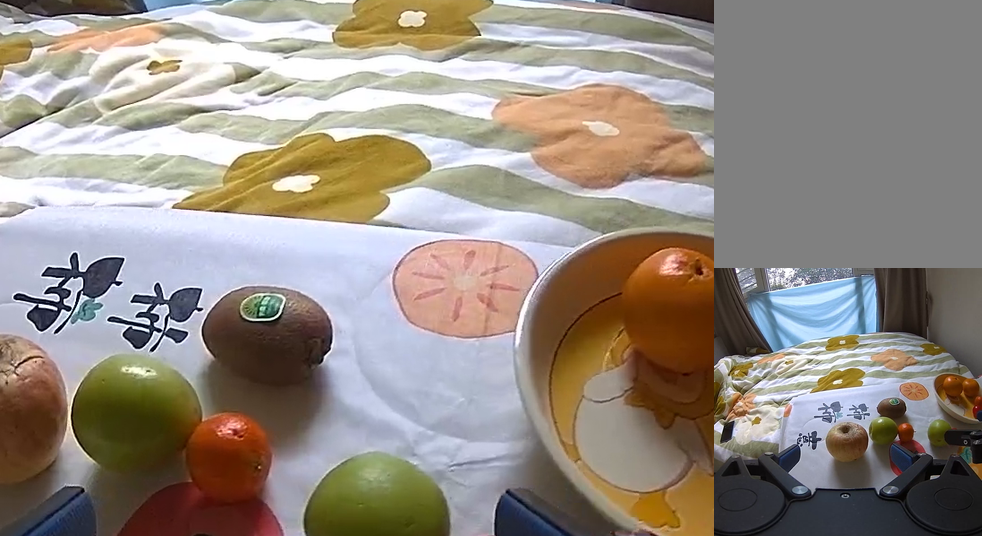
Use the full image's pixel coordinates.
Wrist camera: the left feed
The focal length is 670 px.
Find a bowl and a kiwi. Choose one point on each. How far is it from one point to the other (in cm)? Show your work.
Bowl: pixel (541, 360), depth ≈ 28.4 cm
Kiwi: pixel (269, 335), depth ≈ 30.1 cm
Offset across the image ≈ 12.2 cm
Depth offset = 30.1 − 28.4 = 1.7 cm
Total distance = √(offset across the image² + depth offset²) = √(12.2² + 1.7²) = 12.3 cm
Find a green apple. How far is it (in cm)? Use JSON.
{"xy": [375, 525], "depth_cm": 21.7}
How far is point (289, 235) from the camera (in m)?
0.406
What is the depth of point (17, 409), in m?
0.265
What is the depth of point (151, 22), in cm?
128.4
